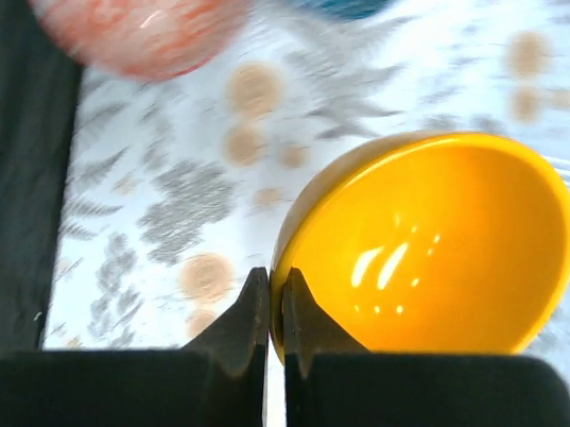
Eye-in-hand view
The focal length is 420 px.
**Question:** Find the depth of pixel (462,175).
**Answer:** 156 mm

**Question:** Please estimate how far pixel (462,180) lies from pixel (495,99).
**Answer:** 247 mm

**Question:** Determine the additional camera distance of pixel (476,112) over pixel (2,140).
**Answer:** 78 mm

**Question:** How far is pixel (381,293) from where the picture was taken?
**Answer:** 184 mm

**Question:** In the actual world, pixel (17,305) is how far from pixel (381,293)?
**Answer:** 266 mm

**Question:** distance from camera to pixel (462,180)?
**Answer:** 158 mm

